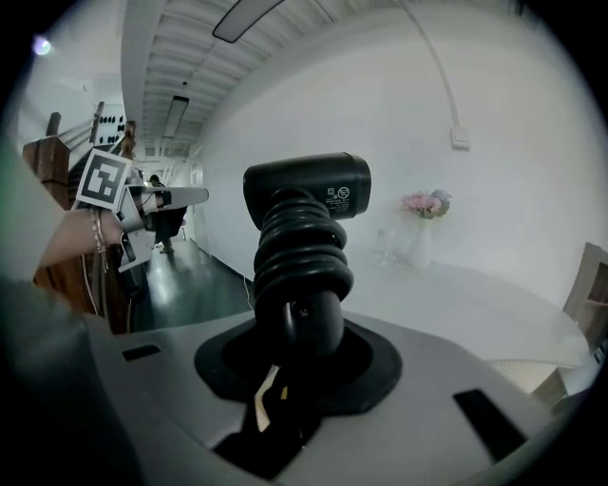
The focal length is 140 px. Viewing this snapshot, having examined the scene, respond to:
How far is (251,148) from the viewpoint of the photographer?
3.863 feet

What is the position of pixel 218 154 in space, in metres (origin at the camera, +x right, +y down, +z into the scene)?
(-1.142, -1.169, 1.633)

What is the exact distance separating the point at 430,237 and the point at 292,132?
3.451 feet

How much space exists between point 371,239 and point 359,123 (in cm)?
62.8

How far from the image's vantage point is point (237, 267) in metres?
1.83

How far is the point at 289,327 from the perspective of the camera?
6.6cm

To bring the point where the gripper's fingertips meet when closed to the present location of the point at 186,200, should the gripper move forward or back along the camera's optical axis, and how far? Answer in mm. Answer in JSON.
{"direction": "forward", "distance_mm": 75}

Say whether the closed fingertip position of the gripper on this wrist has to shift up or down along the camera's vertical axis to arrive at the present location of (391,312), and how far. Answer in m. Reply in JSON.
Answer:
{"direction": "down", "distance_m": 0.140}

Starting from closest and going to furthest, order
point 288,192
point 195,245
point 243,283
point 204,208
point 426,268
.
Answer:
point 288,192 < point 426,268 < point 243,283 < point 204,208 < point 195,245

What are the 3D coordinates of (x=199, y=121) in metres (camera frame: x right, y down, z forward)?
(-1.956, -2.249, 1.916)

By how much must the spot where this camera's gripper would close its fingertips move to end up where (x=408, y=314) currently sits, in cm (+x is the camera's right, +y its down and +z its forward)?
(28.3, 14.4, 19.2)

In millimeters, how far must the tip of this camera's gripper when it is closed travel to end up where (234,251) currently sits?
1904

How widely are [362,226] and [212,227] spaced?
7.747 feet

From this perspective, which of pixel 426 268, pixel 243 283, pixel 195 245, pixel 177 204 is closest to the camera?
pixel 177 204

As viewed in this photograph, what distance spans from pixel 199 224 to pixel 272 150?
103.28 inches

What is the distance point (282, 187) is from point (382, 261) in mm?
550

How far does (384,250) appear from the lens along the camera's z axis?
0.51 m

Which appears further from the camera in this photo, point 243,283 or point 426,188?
point 243,283

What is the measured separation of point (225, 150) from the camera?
1.50 m

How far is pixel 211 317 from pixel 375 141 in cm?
191.1

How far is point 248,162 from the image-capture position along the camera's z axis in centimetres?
123.9

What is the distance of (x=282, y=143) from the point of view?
0.95 metres

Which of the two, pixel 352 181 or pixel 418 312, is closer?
pixel 352 181

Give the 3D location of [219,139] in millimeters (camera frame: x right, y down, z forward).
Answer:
(-1136, -1387, 1577)

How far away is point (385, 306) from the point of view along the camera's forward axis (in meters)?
0.34

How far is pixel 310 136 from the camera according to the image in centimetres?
80.2

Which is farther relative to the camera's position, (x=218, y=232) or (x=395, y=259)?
(x=218, y=232)
